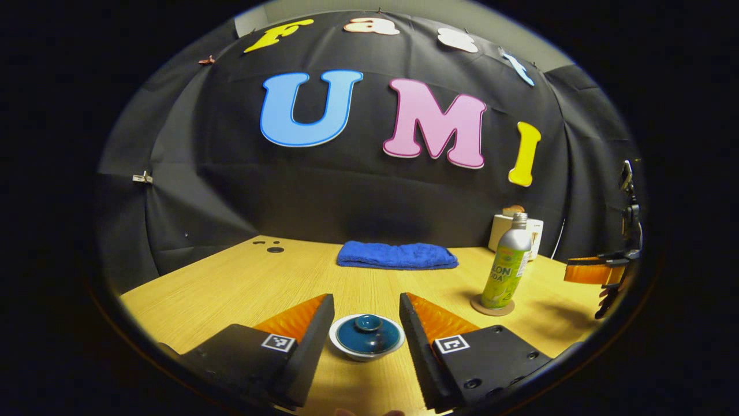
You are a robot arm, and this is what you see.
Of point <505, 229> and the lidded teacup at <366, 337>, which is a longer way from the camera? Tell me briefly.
That's point <505, 229>.
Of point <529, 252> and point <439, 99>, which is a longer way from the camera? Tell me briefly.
That's point <439, 99>.
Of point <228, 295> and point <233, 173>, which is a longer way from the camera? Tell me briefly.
That's point <233, 173>.
